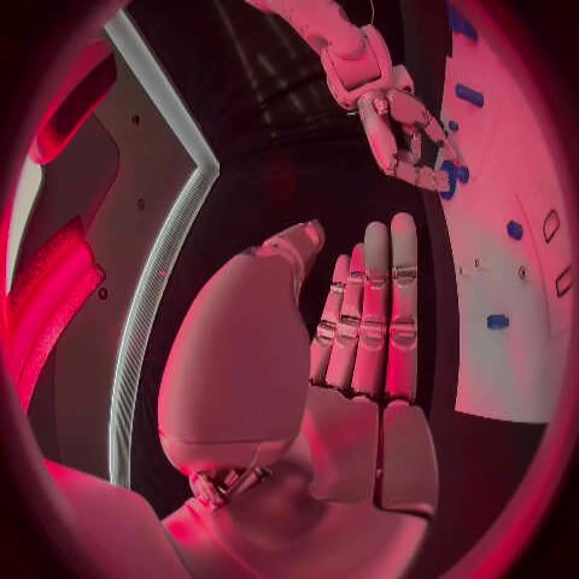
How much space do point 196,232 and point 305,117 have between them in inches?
43.95

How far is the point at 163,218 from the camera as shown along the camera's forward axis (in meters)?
1.014

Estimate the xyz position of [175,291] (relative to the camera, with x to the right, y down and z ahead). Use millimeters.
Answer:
(-812, 9, 974)

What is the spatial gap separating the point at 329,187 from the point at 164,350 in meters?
1.276

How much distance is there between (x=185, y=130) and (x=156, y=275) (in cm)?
102.0

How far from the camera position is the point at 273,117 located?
1.067 meters

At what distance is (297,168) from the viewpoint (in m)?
0.961

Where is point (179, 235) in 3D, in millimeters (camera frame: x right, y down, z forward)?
(-910, -350, 1111)

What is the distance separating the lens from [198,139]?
1096 mm

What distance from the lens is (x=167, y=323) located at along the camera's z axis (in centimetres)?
90.3

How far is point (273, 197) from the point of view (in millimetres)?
934

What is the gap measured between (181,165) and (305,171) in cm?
107.0

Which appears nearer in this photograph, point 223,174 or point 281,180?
point 281,180

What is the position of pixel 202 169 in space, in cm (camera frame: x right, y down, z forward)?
(-81.5, -87.8, 120.4)

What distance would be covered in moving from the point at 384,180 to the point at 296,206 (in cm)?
48.3

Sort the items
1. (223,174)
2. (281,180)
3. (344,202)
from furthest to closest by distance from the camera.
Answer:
1. (223,174)
2. (281,180)
3. (344,202)

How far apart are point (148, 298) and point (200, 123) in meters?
1.295

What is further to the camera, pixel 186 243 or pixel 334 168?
pixel 186 243

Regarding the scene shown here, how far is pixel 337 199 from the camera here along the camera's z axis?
75.7cm

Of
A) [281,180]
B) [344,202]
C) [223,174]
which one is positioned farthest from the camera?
[223,174]

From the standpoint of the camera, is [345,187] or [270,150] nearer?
[345,187]

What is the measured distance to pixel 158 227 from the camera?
3.248 ft

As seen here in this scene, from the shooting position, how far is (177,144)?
3.183 feet
